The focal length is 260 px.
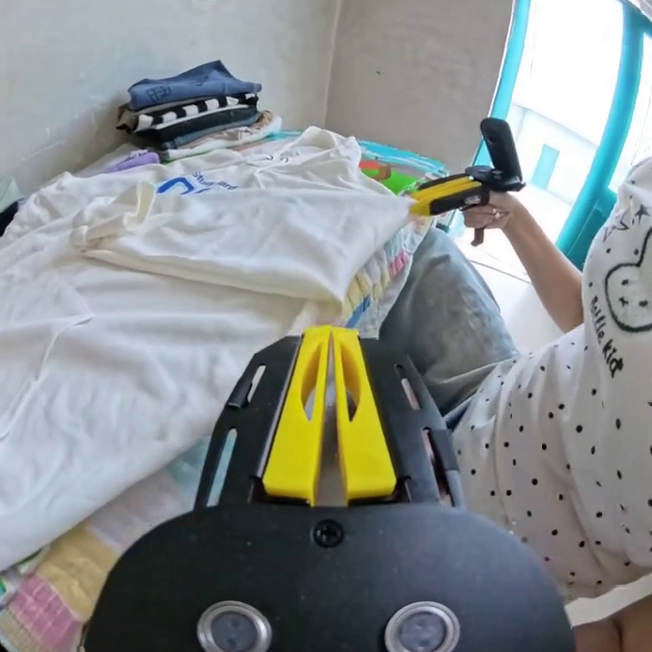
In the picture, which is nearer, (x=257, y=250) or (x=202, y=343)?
(x=202, y=343)

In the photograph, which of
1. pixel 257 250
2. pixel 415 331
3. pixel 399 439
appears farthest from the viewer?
pixel 415 331

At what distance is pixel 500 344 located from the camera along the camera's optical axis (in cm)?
49.9

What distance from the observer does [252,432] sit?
0.074m

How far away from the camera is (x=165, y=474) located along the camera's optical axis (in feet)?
0.610

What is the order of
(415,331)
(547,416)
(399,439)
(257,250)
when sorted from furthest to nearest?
1. (415,331)
2. (257,250)
3. (547,416)
4. (399,439)

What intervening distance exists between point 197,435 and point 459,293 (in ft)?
1.952

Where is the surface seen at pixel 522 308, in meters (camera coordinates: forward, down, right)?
(1.564, -0.123, 1.397)

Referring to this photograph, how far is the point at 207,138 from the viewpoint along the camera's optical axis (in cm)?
77.0

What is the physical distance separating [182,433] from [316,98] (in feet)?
7.532

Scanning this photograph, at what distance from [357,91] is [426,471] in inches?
91.91

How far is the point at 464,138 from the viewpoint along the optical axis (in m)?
1.405

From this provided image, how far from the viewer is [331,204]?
424mm

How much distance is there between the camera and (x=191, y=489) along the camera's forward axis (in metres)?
0.184

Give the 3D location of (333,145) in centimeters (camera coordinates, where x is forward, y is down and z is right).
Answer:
(71.4, -56.4, 1.8)

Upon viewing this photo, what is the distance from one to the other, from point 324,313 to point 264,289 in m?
0.074

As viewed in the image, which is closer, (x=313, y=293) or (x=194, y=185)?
(x=313, y=293)

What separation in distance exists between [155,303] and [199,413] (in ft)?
0.466

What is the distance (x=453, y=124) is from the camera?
137.9 cm

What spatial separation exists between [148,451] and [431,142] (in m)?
2.161

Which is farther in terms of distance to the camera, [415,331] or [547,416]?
[415,331]

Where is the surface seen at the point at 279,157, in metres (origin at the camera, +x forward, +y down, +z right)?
(0.624, -0.453, -0.129)

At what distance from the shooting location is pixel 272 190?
0.453 metres
